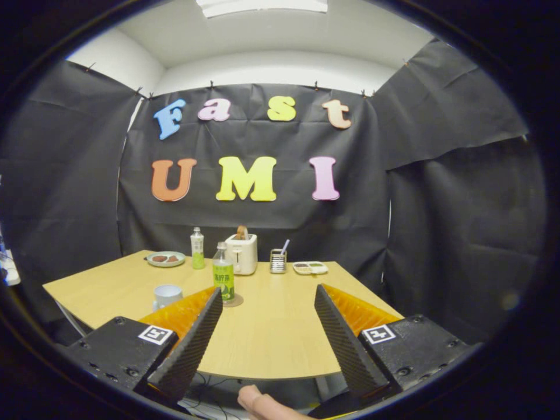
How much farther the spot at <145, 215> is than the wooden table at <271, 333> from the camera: 63 centimeters.
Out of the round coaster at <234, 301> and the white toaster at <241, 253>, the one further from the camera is the white toaster.
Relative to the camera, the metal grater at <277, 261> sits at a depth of 79 centimeters.
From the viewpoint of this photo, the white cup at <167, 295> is 35 centimeters away.
